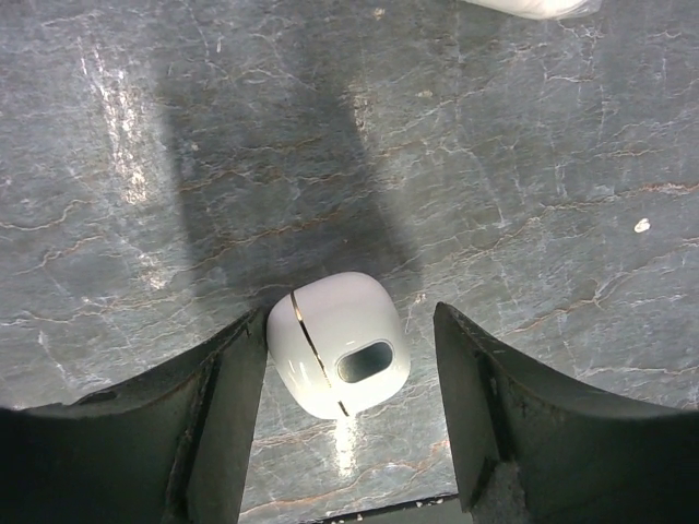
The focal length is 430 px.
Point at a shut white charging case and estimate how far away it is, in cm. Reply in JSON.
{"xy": [339, 344], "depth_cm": 12.9}
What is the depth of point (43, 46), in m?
0.10
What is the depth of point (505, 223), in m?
0.16
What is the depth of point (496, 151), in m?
0.14
